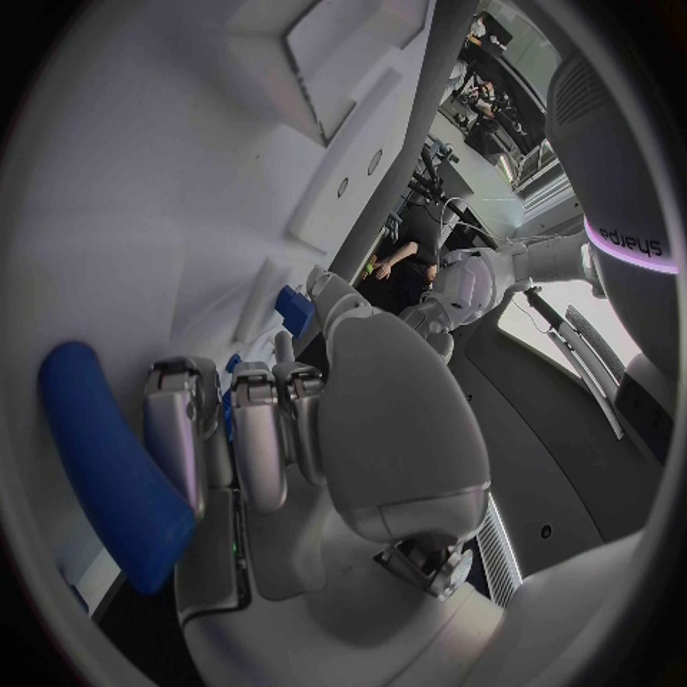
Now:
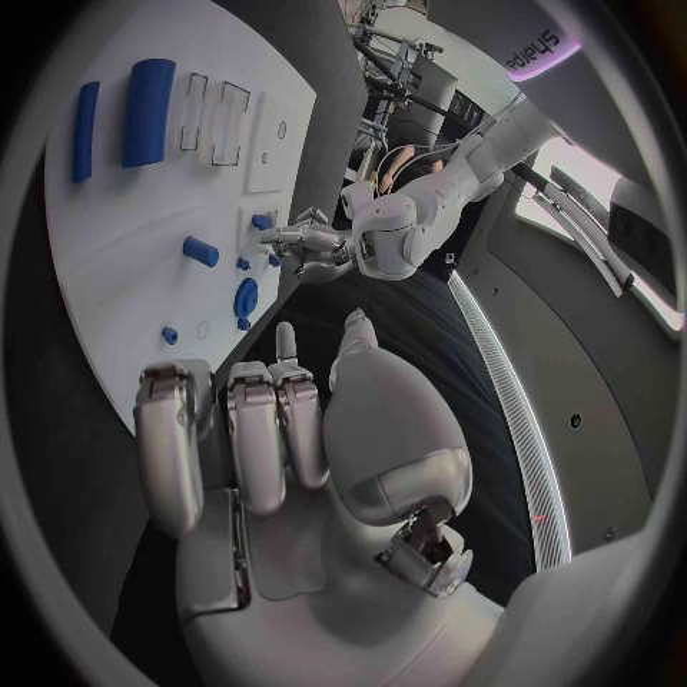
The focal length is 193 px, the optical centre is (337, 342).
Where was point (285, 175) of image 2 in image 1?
[340, 233]
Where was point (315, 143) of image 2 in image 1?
[369, 207]
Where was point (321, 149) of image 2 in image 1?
[368, 217]
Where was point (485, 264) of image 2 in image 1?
[462, 368]
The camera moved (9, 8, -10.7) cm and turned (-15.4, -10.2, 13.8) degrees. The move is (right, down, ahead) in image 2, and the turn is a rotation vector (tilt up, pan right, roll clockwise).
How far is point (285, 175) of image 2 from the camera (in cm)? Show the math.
Same point in image 1: (340, 233)
Lens distortion: too large to triangulate
Depth ≈ 26.0 cm
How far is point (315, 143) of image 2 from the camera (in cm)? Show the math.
Same point in image 1: (369, 207)
Lens distortion: too large to triangulate
Depth ≈ 32.0 cm
